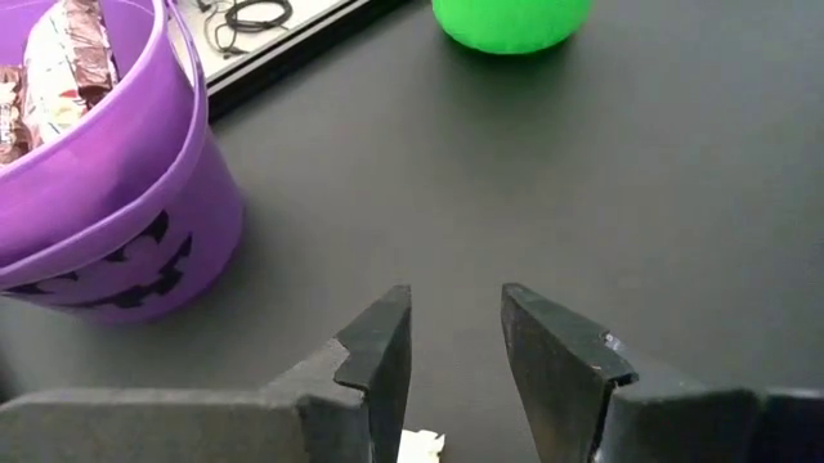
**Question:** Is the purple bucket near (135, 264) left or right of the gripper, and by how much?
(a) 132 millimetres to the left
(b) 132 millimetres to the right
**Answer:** (a)

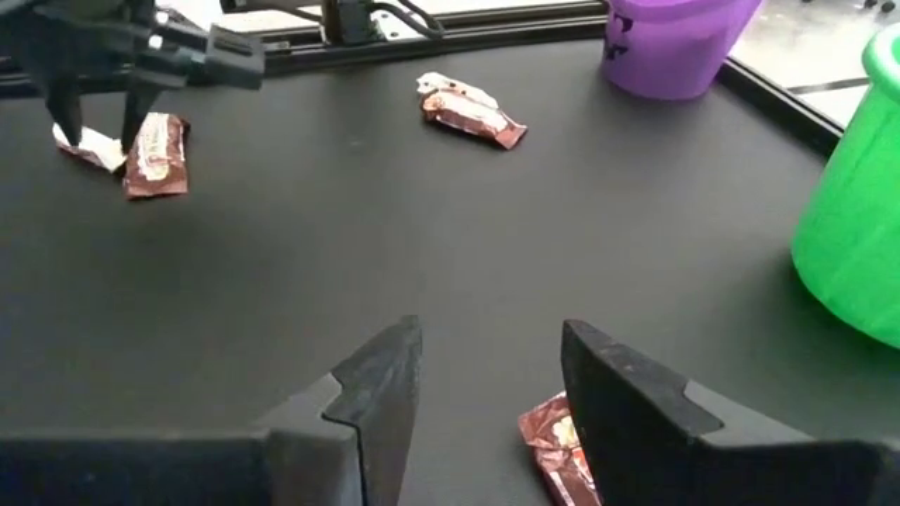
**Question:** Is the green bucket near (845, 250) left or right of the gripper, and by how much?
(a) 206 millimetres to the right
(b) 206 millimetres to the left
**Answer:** (a)

